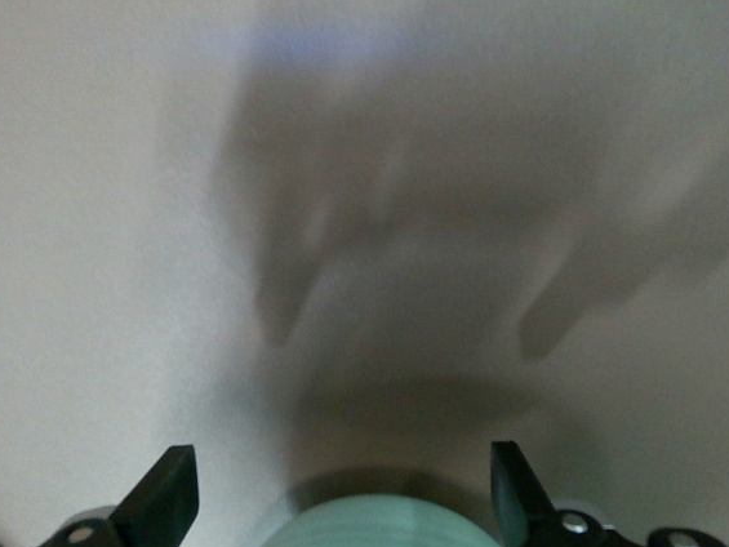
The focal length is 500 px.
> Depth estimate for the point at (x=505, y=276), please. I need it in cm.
Relative to the camera, the point at (x=505, y=276) sits at a depth of 16.0 cm.
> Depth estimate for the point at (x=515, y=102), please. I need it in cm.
Relative to the camera, the point at (x=515, y=102) sits at a depth of 13.2 cm.
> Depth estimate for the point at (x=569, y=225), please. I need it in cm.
Relative to the camera, the point at (x=569, y=225) sits at a depth of 14.8 cm.
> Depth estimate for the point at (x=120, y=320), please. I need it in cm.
Relative to the camera, the point at (x=120, y=320) sits at a depth of 18.7 cm.
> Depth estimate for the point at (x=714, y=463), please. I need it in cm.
Relative to the camera, the point at (x=714, y=463) sits at a depth of 19.3 cm.
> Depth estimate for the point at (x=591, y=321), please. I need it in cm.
Relative to the camera, the point at (x=591, y=321) sits at a depth of 16.5 cm.
